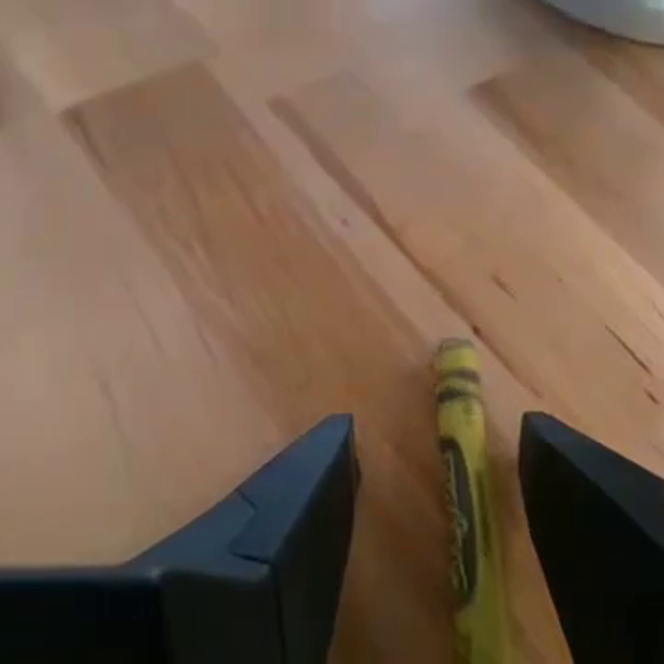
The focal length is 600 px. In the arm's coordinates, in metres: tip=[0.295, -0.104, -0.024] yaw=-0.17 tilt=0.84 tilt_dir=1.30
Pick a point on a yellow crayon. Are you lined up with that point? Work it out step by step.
Yellow crayon: pixel (460, 484)
Going straight down, the gripper lands at: (436, 434)
Gap right in the image ≈ 0.002 m
Gap up in the image ≈ -0.011 m
Image right, in the arm's axes = (cos(yaw), sin(yaw)) = (cos(-0.17), sin(-0.17)) = (0.986, -0.169)
Image up, in the arm's axes = (-sin(yaw), cos(yaw)) = (0.169, 0.986)
Move = gap right × image right + gap up × image up = 0.002 × (0.986, -0.169) + (-0.011) × (0.169, 0.986) = (0.000, -0.011) m
Goal = tip + move = (0.295, -0.104) + (0.000, -0.011) = (0.295, -0.115) m
Length of the move = √(0.000² + (-0.011)²) = 0.011 m
Lined up (within 0.02 m)? 0.011 < 0.02, so yes
